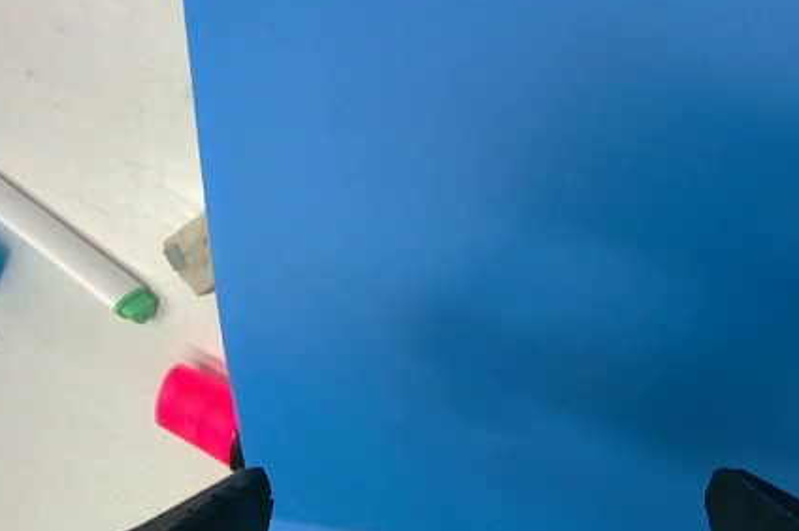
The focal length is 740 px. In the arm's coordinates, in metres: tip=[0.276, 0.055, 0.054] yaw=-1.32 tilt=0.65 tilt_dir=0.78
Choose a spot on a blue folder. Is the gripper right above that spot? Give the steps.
Blue folder: at (637, 200)
Spot straight below the gripper: (557, 408)
Offset right in the image ≈ 0.019 m
Offset up in the image ≈ 0.054 m
Image right, in the arm's axes = (cos(yaw), sin(yaw)) = (cos(-1.32), sin(-1.32)) = (0.248, -0.969)
Image up, in the arm's axes = (-sin(yaw), cos(yaw)) = (0.969, 0.248)
Move = offset right × image right + offset up × image up = 0.019 × (0.248, -0.969) + 0.054 × (0.969, 0.248) = (0.057, -0.005) m
New position = tip + move = (0.276, 0.055) + (0.057, -0.005) = (0.333, 0.050) m
Length of the move = √(0.057² + (-0.005)²) = 0.057 m
Lined up (within 0.02 m)? 0.057 ≥ 0.02, so no
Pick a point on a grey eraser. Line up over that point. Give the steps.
Grey eraser: at (189, 255)
Spot straight below the gripper: (557, 408)
Offset right in the image ≈ -0.121 m
Offset up in the image ≈ 0.035 m
Image right, in the arm's axes = (cos(yaw), sin(yaw)) = (cos(-1.32), sin(-1.32)) = (0.248, -0.969)
Image up, in the arm's axes = (-sin(yaw), cos(yaw)) = (0.969, 0.248)
Move = offset right × image right + offset up × image up = -0.121 × (0.248, -0.969) + 0.035 × (0.969, 0.248) = (0.004, 0.126) m
New position = tip + move = (0.276, 0.055) + (0.004, 0.126) = (0.280, 0.181) m
Length of the move = √(0.004² + 0.126²) = 0.126 m
Lined up to begin with (within 0.02 m)? 0.126 ≥ 0.02, so no
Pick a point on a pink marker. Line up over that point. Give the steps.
Pink marker: at (195, 407)
Spot straight below the gripper: (557, 408)
Offset right in the image ≈ -0.125 m
Offset up in the image ≈ -0.016 m
Image right, in the arm's axes = (cos(yaw), sin(yaw)) = (cos(-1.32), sin(-1.32)) = (0.248, -0.969)
Image up, in the arm's axes = (-sin(yaw), cos(yaw)) = (0.969, 0.248)
Move = offset right × image right + offset up × image up = -0.125 × (0.248, -0.969) + (-0.016) × (0.969, 0.248) = (-0.047, 0.117) m
New position = tip + move = (0.276, 0.055) + (-0.047, 0.117) = (0.229, 0.172) m
Length of the move = √((-0.047)² + 0.117²) = 0.126 m
Lined up to begin with (within 0.02 m)? 0.126 ≥ 0.02, so no
